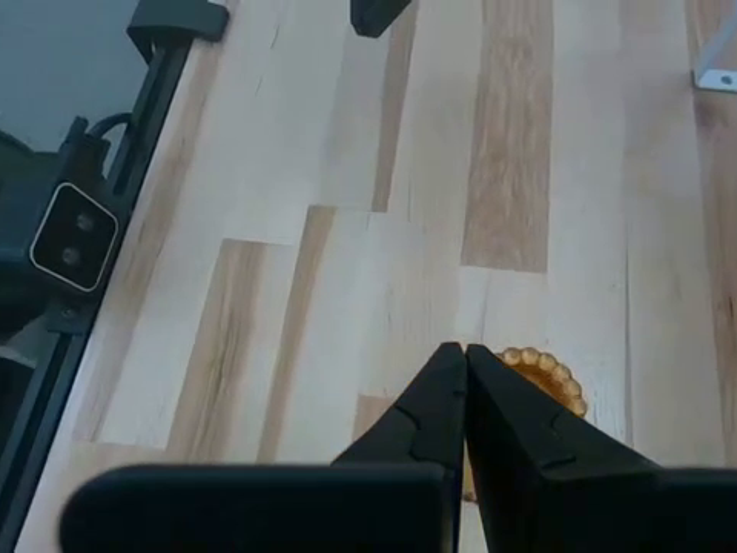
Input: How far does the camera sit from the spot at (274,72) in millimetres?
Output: around 320 mm
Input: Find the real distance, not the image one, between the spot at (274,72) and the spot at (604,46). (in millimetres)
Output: around 211 mm
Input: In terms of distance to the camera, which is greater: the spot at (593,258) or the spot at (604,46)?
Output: the spot at (604,46)
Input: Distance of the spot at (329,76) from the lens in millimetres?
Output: around 315 mm
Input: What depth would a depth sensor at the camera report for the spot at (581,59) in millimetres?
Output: around 305 mm
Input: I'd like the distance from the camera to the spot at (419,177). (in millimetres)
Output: around 284 mm
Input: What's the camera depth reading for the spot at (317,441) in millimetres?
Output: around 238 mm
